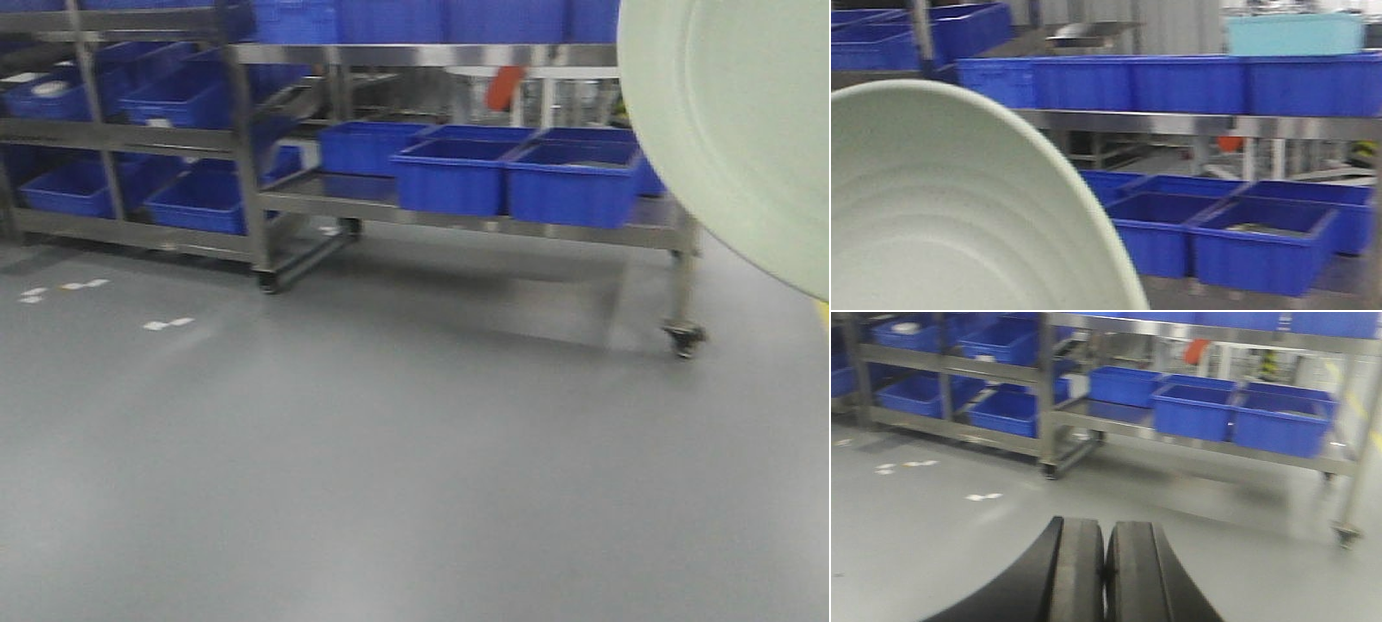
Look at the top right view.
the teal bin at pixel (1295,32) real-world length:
0.33 metres.
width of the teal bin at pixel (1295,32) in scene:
0.10 metres.
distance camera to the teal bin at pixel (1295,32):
1.50 metres.
